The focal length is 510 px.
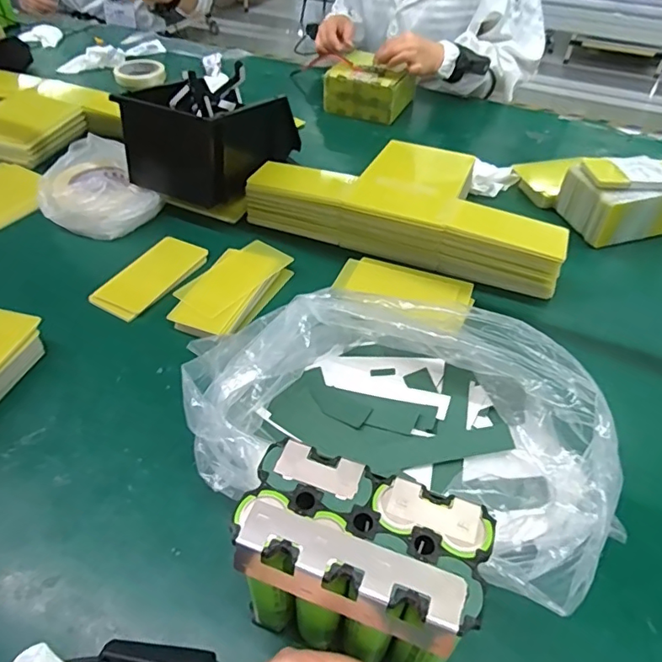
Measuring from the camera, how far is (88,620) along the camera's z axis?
0.37 metres

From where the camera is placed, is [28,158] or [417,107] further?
[417,107]

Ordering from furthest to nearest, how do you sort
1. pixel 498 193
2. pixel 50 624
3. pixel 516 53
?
pixel 516 53
pixel 498 193
pixel 50 624

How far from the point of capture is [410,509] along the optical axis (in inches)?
11.30

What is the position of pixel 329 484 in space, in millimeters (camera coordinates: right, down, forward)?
(-1, 89, 296)

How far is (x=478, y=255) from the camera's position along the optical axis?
0.64m

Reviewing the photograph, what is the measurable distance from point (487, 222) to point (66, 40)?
1196mm

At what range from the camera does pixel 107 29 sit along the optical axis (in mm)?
1310

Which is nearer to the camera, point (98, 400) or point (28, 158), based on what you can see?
point (98, 400)

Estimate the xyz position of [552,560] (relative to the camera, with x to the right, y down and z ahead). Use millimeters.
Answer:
(145, 151, 335)

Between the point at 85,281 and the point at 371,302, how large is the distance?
0.40 m

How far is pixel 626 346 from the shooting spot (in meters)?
0.58

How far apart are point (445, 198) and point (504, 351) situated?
1.069 ft

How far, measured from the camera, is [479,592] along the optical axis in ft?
0.84

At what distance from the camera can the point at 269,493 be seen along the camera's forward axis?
292mm

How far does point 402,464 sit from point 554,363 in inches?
5.86

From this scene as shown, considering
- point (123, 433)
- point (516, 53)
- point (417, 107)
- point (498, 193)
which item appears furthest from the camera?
point (417, 107)

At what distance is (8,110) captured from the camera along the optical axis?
2.745 ft

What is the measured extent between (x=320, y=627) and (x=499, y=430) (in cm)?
21.1

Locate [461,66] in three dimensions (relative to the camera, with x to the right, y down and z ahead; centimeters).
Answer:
(24.6, -49.5, 95.8)

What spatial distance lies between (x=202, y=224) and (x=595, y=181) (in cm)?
54.1

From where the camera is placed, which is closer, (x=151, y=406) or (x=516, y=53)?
(x=151, y=406)

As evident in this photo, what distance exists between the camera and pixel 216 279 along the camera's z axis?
2.000 ft
